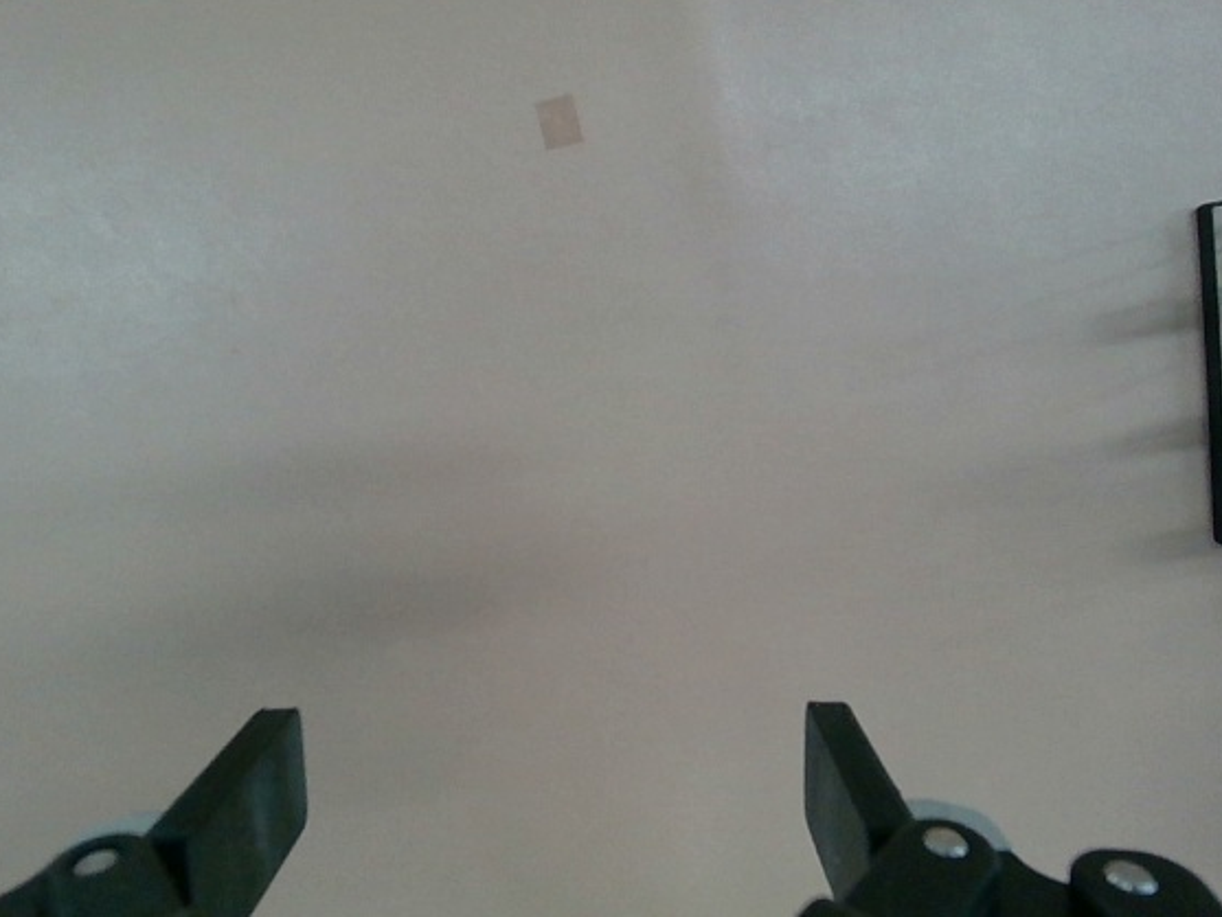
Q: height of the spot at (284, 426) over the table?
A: 0.0 in
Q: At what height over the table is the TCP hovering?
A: 15.3 in
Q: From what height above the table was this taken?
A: 21.4 in
